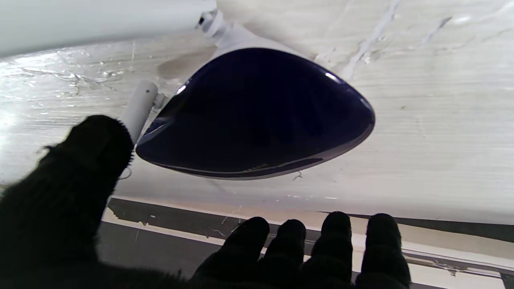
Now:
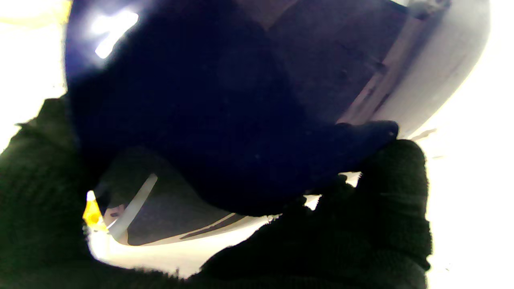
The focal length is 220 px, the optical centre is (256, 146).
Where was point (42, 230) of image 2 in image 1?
on the gripper
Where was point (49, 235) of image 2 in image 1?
on the gripper
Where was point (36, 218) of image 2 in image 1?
on the gripper
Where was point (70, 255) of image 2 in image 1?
on the gripper
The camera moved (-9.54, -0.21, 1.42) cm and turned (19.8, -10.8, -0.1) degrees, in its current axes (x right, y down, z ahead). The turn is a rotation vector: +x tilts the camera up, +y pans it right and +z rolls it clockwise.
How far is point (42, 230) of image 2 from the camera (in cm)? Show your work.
In image 1: it moves with the camera, so can't triangulate
Estimated depth ≈ 5.2 cm
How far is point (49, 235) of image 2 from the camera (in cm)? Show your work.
In image 1: it moves with the camera, so can't triangulate
Estimated depth ≈ 5.2 cm
